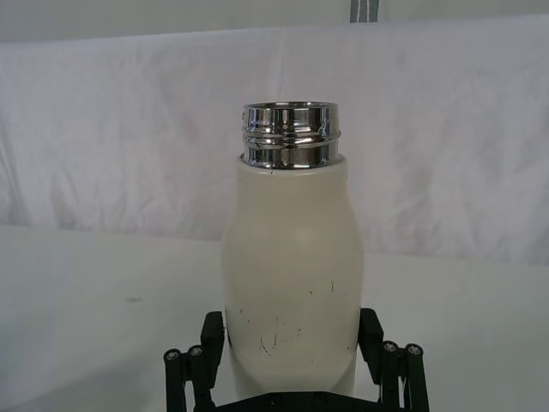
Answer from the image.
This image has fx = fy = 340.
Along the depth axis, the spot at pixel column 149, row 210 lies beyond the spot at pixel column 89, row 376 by 33cm.
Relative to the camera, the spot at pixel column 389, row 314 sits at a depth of 37cm.
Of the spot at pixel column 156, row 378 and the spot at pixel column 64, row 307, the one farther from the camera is the spot at pixel column 64, row 307.
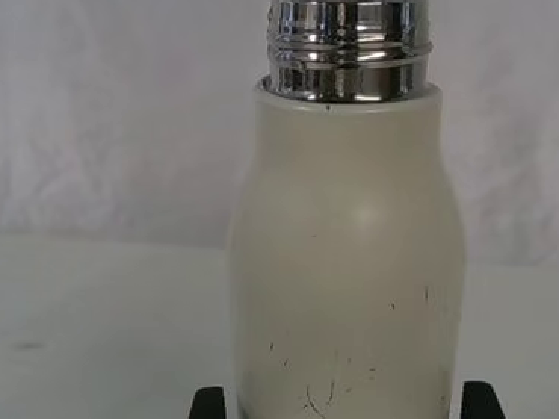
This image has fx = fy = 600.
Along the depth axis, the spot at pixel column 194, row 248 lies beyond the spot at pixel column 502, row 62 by 8cm.
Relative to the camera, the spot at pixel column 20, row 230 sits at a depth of 66cm.
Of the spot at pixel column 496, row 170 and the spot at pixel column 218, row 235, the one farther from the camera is the spot at pixel column 218, row 235.
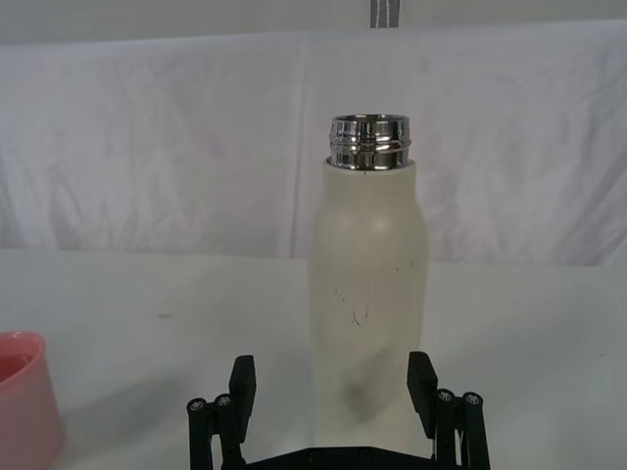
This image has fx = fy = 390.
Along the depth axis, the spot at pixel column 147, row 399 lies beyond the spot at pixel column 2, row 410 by 10cm.
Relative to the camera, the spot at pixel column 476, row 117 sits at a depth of 52cm.
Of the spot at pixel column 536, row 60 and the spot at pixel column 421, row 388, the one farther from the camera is the spot at pixel column 536, row 60.
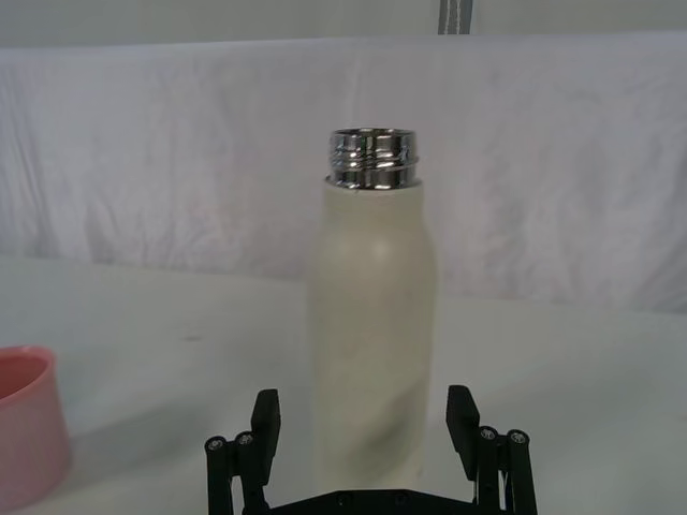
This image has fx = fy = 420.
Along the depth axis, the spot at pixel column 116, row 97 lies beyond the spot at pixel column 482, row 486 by 48cm.
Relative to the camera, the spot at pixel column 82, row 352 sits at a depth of 44cm.
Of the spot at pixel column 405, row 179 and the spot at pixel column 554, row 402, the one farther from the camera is the spot at pixel column 554, row 402.
